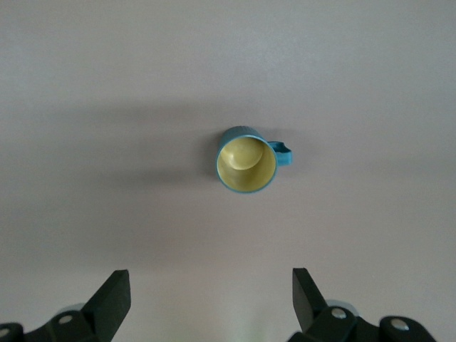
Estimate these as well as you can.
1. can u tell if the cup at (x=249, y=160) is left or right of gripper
right
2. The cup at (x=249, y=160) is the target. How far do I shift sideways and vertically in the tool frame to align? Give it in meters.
right 0.046 meters; up 0.044 meters
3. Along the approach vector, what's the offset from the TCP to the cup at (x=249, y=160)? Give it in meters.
0.298 meters
